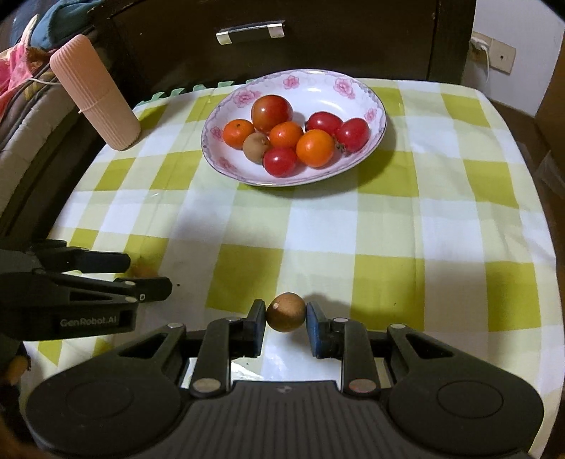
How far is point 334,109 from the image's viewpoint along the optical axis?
0.880ft

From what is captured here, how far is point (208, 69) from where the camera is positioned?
1.116 ft

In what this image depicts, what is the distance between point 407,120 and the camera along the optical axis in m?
0.251

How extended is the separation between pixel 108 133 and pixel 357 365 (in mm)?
383

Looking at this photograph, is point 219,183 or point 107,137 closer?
point 219,183

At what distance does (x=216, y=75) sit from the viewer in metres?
0.348

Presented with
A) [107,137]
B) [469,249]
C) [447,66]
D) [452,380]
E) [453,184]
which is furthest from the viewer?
[107,137]

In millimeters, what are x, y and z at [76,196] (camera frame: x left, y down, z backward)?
(300, -53, -299)

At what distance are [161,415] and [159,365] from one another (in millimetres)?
20

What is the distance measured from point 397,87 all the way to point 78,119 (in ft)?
1.606

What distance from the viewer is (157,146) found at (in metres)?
0.310

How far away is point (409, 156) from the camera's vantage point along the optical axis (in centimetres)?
23.0

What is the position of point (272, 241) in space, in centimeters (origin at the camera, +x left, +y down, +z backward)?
(0.8, 1.0, -21.6)

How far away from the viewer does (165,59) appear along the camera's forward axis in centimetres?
32.7

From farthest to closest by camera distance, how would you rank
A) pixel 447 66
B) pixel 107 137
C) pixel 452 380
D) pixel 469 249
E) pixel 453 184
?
pixel 107 137, pixel 447 66, pixel 453 184, pixel 469 249, pixel 452 380

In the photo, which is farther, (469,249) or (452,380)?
(469,249)

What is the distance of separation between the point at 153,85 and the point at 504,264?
0.540 meters

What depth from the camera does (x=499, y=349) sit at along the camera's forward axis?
0.433ft

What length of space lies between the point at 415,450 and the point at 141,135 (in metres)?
0.423

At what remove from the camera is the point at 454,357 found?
0.058m

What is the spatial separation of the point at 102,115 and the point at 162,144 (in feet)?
0.323

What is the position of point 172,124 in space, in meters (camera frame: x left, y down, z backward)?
(0.153, -0.149, -0.329)

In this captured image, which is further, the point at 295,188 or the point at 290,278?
the point at 295,188
